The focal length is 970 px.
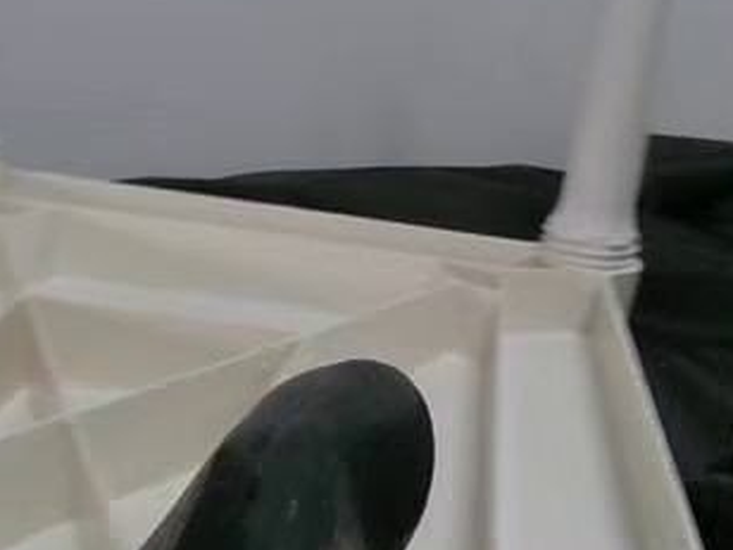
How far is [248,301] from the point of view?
41.3cm

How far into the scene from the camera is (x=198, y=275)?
42.3cm

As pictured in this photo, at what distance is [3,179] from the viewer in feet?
1.631

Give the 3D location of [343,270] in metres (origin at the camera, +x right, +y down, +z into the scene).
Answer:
(-0.008, -0.002, 0.426)

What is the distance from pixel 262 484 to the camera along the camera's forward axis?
0.235 ft

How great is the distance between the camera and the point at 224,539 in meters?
0.066

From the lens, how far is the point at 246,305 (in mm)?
406

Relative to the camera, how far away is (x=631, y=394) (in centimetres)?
31.3

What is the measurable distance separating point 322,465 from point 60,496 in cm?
20.5

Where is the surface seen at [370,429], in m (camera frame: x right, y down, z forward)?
(0.001, 0.014, 0.087)

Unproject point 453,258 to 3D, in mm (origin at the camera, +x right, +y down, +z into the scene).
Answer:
(40, -7, 441)

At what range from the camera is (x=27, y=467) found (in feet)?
0.846

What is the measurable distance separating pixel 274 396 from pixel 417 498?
1.8cm

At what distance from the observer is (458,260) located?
438mm
